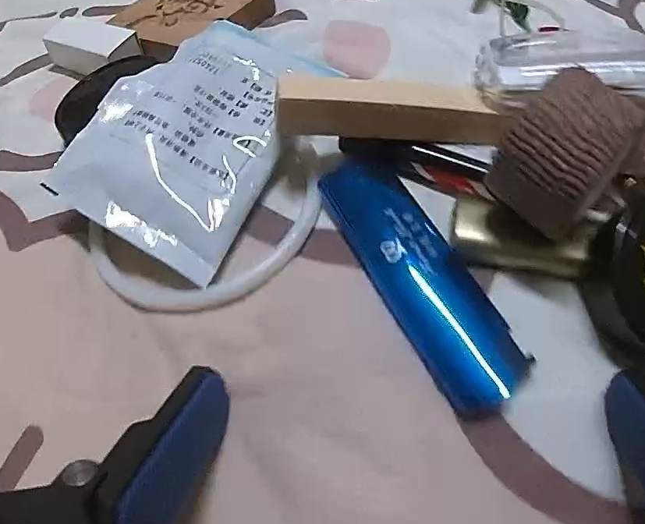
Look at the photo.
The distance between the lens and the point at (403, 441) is 0.10m.
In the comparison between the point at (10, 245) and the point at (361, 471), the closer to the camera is the point at (361, 471).
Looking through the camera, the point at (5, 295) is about 0.13m away.
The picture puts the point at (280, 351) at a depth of 0.12m.
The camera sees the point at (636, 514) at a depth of 0.08m.
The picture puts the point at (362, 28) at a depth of 0.19m.
